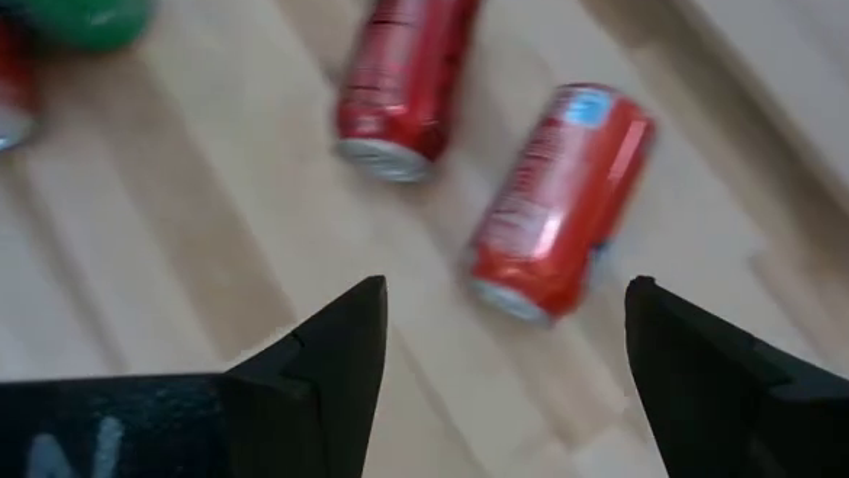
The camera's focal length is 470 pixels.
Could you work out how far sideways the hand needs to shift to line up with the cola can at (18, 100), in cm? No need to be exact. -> left 25
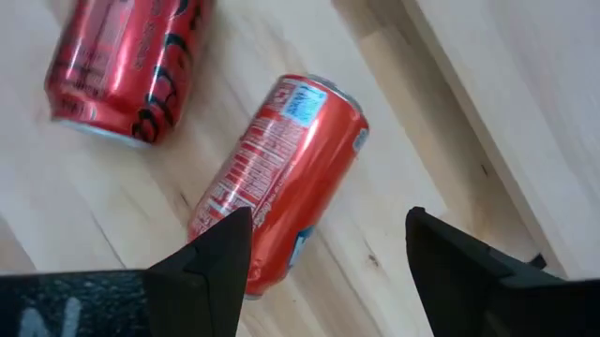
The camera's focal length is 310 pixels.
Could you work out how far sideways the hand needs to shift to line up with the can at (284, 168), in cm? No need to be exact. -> left 2
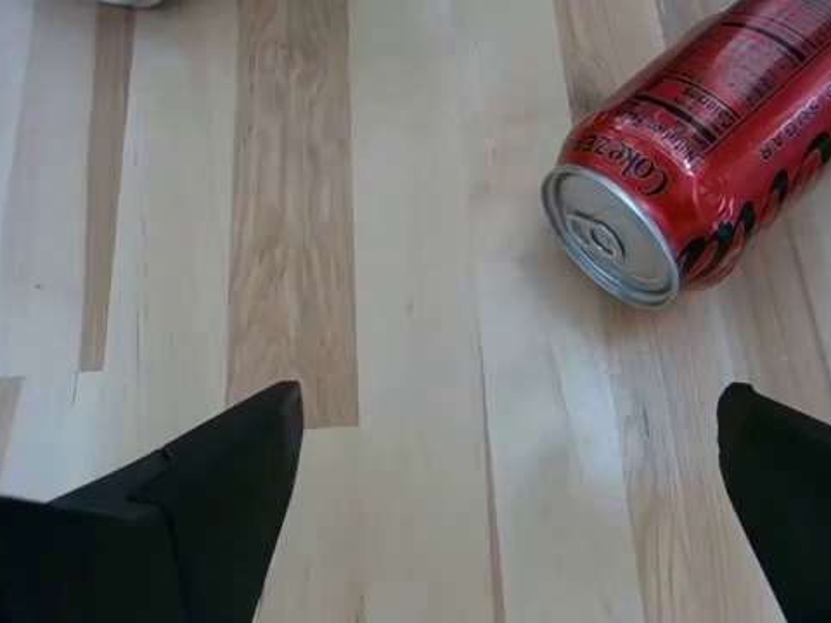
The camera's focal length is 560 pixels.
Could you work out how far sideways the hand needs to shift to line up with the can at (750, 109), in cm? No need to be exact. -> right 7
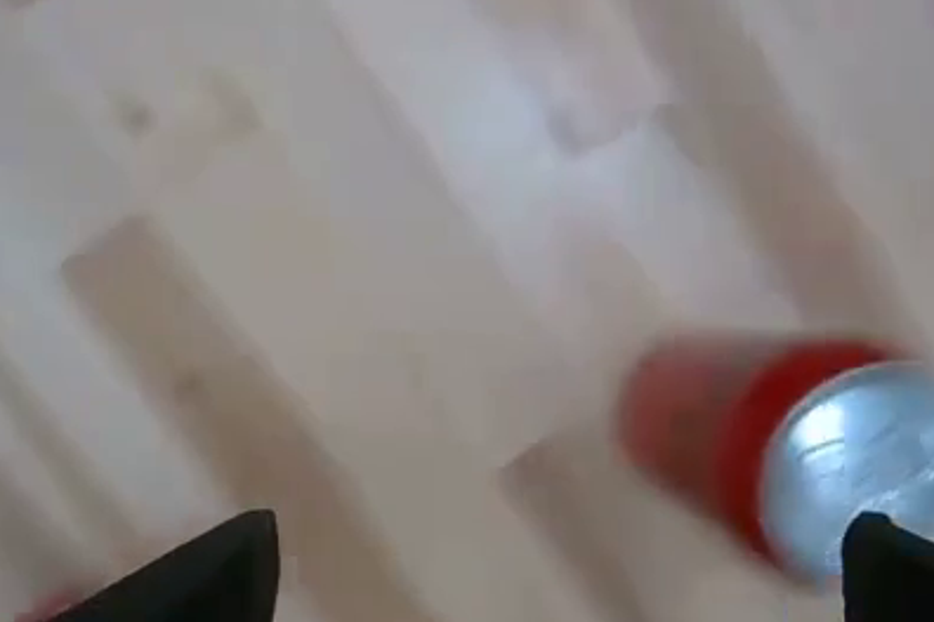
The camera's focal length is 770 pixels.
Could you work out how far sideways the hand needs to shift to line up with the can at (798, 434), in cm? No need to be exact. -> right 6
